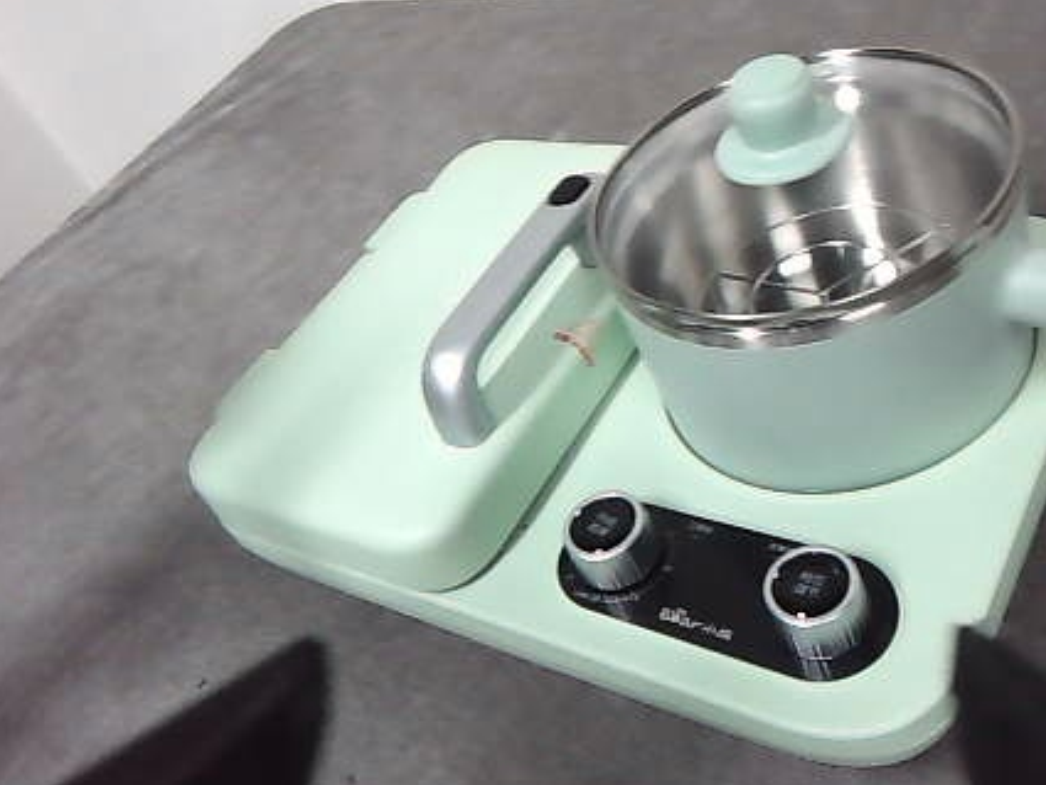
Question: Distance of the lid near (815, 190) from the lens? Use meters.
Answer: Roughly 0.400m from the viewpoint.

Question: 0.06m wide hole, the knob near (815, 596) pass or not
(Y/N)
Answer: Y

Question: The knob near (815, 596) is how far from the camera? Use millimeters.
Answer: The knob near (815, 596) sits about 366mm away.

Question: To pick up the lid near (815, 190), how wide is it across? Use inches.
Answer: The lid near (815, 190): about 3.7in.

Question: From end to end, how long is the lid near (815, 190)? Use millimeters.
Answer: About 153mm.

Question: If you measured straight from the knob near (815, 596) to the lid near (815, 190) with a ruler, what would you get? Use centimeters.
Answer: Around 14.5cm, point to point.

